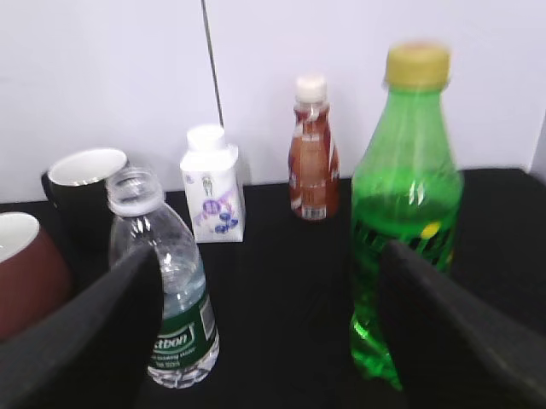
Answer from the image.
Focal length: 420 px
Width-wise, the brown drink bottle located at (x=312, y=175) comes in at 4.9 centimeters.
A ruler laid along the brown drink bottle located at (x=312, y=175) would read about 14.4 centimeters.
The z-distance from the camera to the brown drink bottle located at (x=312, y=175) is 43.0 centimeters.
